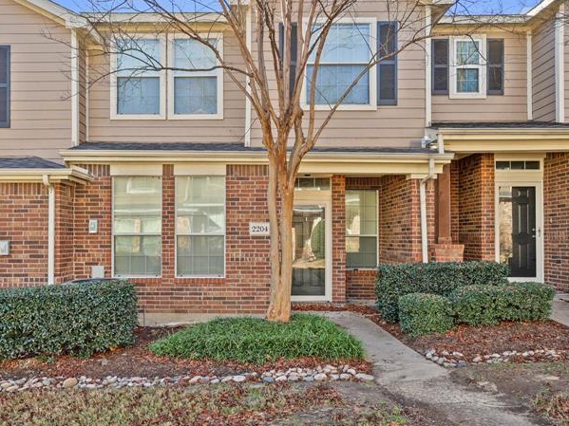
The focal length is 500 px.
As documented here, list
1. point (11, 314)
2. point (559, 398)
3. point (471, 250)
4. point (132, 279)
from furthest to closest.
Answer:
point (471, 250) > point (132, 279) > point (11, 314) > point (559, 398)

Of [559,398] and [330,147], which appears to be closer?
[559,398]

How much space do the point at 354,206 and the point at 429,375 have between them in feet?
19.8

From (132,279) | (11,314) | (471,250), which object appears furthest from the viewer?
(471,250)

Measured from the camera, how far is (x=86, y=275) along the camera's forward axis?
9087mm

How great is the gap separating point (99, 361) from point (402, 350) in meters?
3.89

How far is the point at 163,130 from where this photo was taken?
32.7 ft

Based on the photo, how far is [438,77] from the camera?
1112 cm

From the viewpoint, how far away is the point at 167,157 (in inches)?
349

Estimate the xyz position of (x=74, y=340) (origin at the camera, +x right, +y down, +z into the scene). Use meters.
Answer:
(-2.64, 1.60, 6.05)

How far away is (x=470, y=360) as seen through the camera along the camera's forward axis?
6102 mm

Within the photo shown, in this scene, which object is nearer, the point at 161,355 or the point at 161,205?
the point at 161,355

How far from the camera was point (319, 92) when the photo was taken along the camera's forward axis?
32.0ft

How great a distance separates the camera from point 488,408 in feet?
14.6

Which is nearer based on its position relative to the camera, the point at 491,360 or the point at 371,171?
the point at 491,360

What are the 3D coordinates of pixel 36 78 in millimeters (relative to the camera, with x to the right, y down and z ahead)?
(-4765, -2580, 9455)

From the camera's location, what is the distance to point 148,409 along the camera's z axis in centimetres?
429

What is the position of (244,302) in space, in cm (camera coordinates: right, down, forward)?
(-75, 166, 917)

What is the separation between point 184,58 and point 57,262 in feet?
15.4

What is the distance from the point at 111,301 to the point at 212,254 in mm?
3056

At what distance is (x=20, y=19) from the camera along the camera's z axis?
9509mm

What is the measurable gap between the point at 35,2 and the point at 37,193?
3.75 metres

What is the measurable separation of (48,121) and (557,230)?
33.5 feet
